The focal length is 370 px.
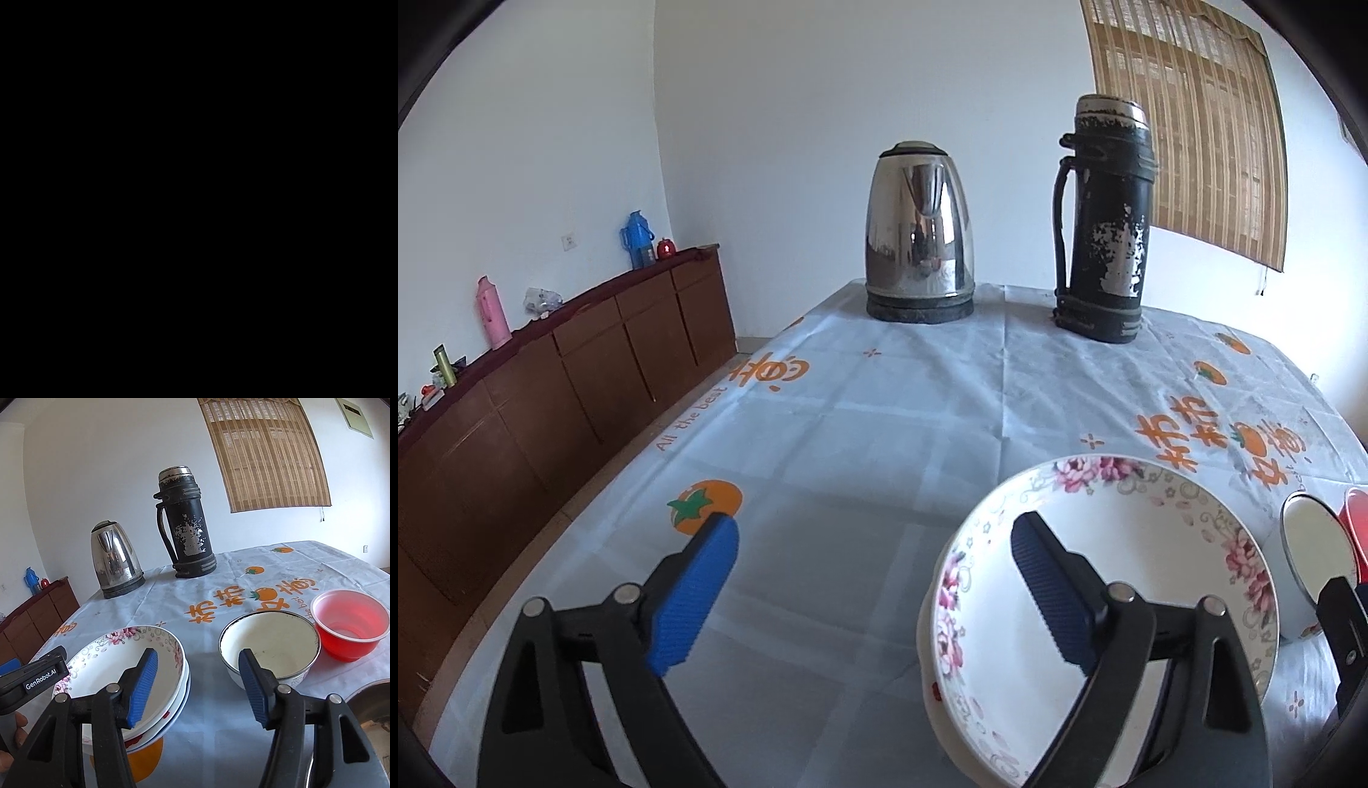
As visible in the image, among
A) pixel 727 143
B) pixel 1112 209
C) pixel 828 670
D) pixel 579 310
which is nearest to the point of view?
pixel 828 670

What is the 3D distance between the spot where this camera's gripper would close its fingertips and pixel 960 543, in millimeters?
44

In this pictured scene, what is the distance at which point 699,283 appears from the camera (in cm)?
198.8

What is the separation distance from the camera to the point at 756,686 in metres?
0.134

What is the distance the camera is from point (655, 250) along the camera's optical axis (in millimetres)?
1950

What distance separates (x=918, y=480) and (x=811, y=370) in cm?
19.5

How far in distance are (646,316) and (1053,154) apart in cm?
215.5

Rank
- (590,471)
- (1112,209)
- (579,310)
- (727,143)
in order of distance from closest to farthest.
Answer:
(1112,209), (579,310), (590,471), (727,143)

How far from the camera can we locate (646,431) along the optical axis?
1.760 m

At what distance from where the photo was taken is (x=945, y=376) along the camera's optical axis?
357 mm

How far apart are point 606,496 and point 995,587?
28.9 cm

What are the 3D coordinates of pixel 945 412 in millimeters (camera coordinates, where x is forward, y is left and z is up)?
(308, -62, 2)

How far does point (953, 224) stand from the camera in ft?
1.438

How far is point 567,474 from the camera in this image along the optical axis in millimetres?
1318

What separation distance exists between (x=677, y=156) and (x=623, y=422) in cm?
173.6

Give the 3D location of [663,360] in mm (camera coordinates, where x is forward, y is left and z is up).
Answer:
(1845, 1183, 307)

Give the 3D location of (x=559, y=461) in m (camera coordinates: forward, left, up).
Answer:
(1.272, 1.466, -0.222)

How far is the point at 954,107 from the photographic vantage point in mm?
1207

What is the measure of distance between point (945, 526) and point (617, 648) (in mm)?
189

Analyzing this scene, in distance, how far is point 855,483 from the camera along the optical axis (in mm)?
248

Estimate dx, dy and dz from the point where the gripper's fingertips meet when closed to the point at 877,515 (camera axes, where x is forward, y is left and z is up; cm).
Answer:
(9.4, -0.3, -2.7)

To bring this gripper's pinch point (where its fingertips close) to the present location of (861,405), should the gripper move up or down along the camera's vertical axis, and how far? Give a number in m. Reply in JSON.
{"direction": "up", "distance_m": 0.043}

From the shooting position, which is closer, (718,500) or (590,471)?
(718,500)

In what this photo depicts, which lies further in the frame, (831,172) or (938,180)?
(831,172)

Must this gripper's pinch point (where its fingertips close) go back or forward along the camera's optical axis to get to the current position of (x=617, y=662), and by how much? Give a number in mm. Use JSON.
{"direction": "back", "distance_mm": 85}

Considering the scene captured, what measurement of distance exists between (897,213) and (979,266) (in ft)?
4.499

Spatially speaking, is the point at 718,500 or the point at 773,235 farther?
the point at 773,235
